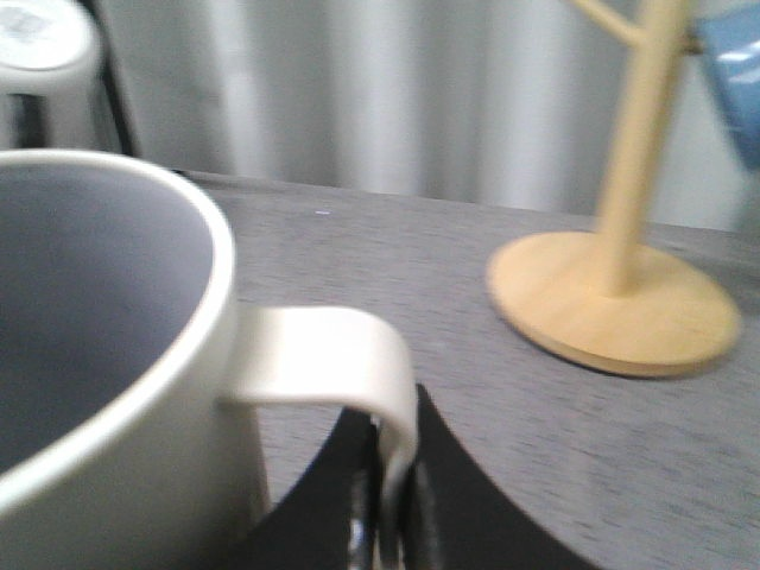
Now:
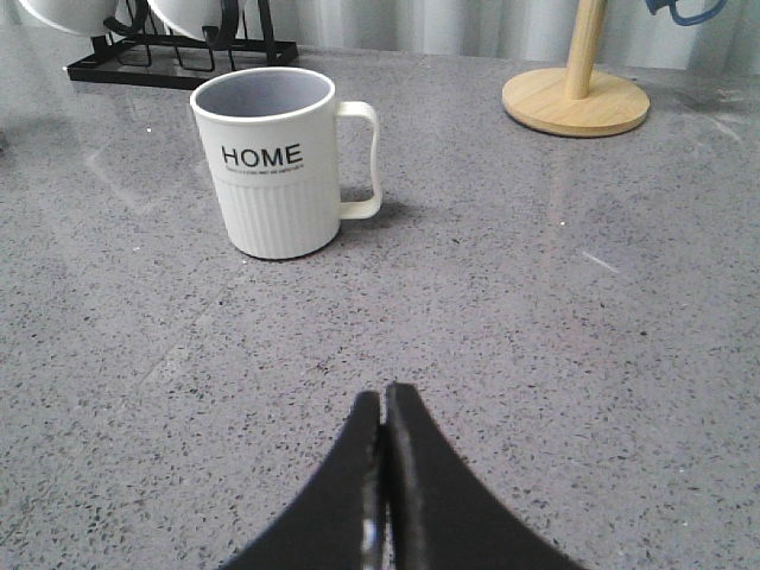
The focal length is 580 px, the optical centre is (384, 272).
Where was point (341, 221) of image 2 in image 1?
out of view
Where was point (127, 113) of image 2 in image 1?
out of view
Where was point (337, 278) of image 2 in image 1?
out of view
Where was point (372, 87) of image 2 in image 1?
[289, 249]
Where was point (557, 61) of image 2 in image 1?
[558, 210]
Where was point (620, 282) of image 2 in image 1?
out of view
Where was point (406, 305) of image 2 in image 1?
out of view
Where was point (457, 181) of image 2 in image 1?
hidden
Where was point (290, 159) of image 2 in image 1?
out of view
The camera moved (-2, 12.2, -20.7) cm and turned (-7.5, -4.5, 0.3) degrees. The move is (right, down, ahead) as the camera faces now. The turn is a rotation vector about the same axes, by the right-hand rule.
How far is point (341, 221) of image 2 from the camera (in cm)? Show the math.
Match in image 1: out of view, so can't triangulate
Depth by eye ≈ 39.3 cm
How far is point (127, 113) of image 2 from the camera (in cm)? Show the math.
Match in image 1: out of view, so can't triangulate
Depth by eye ≈ 56.7 cm
